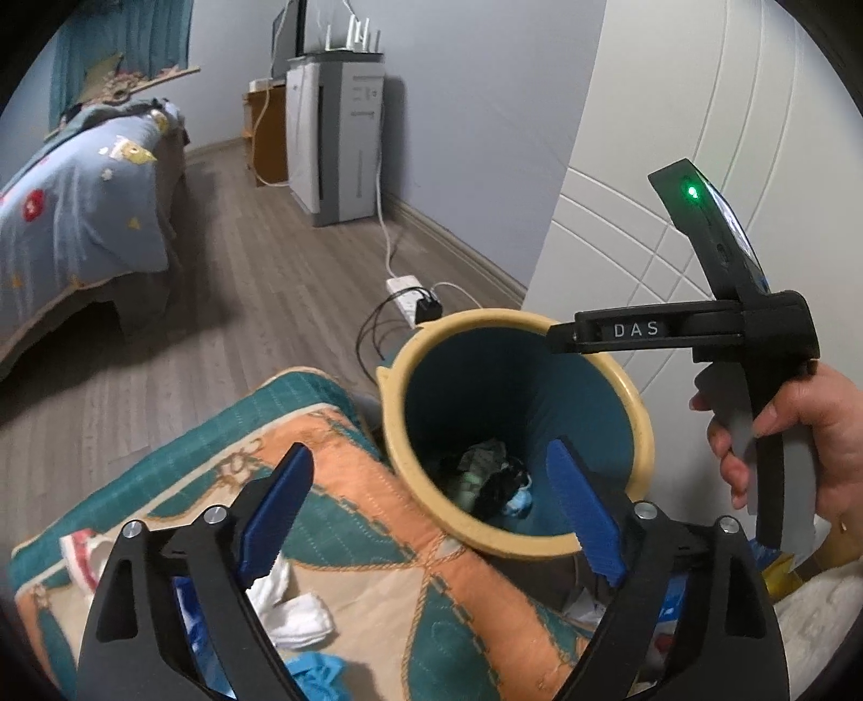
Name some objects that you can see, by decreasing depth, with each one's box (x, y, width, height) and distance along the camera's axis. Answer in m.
1. brown wooden cabinet: [242, 85, 45, 102], 1.225 m
2. white power strip: [386, 276, 40, 52], 0.730 m
3. white air purifier: [286, 51, 98, 175], 0.727 m
4. black power plug: [414, 296, 29, 29], 0.630 m
5. blue cloth: [502, 476, 31, 42], 0.438 m
6. yellow trash bin: [377, 309, 277, 250], 0.392 m
7. white cloth: [247, 554, 88, 96], 0.153 m

